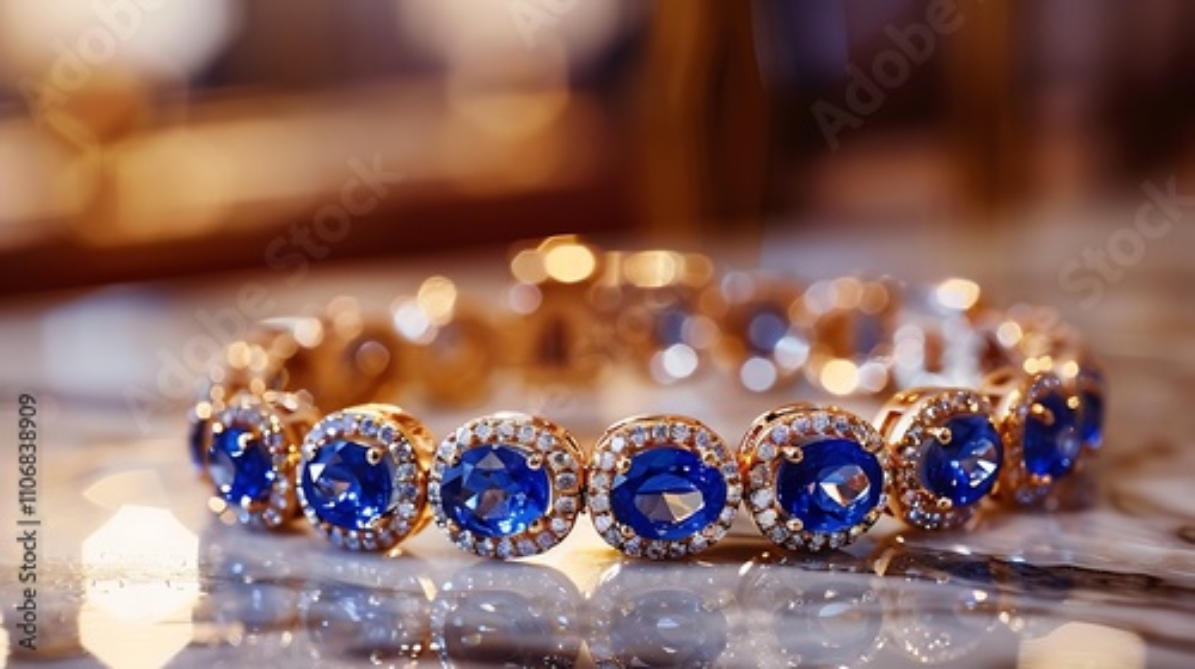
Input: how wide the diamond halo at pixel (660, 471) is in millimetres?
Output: 10 millimetres
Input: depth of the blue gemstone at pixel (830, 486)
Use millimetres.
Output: 141 millimetres
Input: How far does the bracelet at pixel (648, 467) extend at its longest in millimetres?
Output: 65 millimetres
